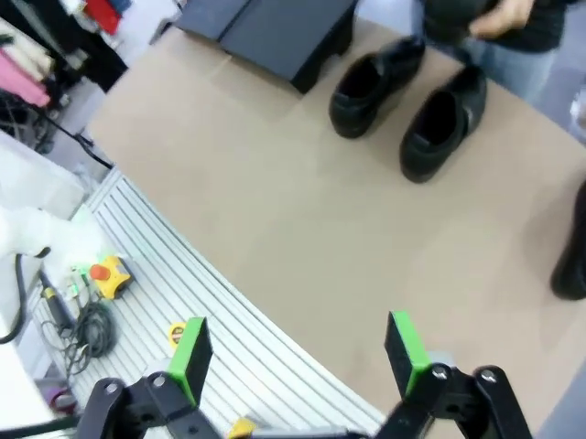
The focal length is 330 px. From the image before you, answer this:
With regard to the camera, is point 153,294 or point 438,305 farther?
point 153,294

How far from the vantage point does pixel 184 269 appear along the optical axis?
71.5 cm

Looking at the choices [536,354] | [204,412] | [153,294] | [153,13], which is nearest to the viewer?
[536,354]

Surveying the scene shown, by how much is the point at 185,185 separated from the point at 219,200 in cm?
8.5

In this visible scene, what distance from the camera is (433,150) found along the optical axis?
418mm

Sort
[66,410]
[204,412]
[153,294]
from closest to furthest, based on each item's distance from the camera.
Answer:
[204,412], [153,294], [66,410]

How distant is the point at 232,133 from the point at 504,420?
618mm

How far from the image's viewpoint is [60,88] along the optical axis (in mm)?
2401

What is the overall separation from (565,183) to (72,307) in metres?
1.152

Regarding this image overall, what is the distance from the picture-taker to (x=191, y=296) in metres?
0.693

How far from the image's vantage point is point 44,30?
39.66 inches

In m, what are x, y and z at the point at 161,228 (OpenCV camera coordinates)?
(-0.316, 0.006, 0.761)

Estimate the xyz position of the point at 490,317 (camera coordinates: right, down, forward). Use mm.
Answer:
(294, 137, 420)

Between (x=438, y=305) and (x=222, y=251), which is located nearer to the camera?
(x=438, y=305)

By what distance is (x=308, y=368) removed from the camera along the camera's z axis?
59.5cm

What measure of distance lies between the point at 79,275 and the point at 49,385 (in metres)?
0.713

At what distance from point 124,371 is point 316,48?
0.820 m

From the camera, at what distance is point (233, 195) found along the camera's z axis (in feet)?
1.885

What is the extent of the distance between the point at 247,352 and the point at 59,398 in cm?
98.6

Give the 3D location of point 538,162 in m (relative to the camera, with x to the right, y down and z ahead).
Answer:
(0.427, -0.110, 0.457)

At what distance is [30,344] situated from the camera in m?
1.084

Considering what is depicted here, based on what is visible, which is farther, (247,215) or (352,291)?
(247,215)

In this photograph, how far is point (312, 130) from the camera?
57.3 centimetres
